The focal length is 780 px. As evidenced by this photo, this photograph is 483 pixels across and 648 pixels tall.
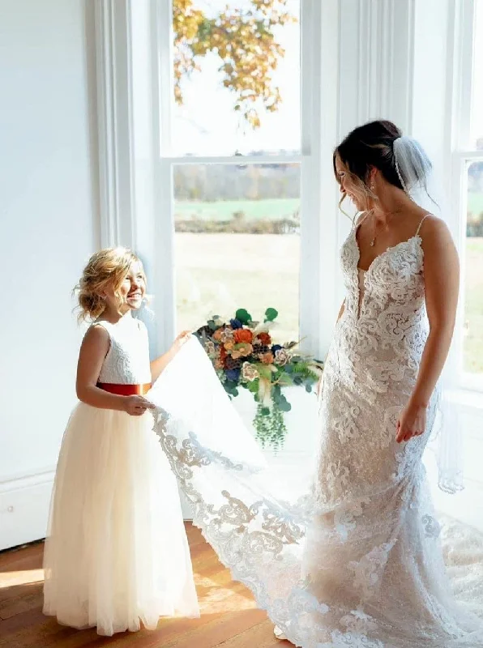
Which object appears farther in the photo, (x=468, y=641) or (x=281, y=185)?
(x=281, y=185)

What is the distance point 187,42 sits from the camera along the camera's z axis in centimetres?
354

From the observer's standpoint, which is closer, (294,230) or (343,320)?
(343,320)

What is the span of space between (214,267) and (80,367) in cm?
117

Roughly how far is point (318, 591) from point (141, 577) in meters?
0.61

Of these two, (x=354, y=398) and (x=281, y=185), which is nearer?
(x=354, y=398)

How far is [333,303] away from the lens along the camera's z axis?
139 inches

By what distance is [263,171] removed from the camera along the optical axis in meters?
3.56

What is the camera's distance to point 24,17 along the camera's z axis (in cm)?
327

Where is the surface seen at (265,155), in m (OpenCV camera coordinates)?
(0.11, -0.76, 3.54)

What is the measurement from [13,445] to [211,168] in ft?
5.02

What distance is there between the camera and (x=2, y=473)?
11.2 feet

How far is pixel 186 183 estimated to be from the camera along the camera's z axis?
364 cm

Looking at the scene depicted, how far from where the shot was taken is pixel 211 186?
3.61 m

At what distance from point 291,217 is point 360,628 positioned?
186 cm

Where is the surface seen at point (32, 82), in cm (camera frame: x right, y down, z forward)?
(-88, -103, 331)

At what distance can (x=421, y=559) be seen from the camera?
250 cm

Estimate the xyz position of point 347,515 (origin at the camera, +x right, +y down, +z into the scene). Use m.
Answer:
(0.34, 0.61, 2.49)

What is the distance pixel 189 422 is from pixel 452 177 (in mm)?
1575

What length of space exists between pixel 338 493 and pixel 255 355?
1003mm

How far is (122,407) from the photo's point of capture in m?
2.54
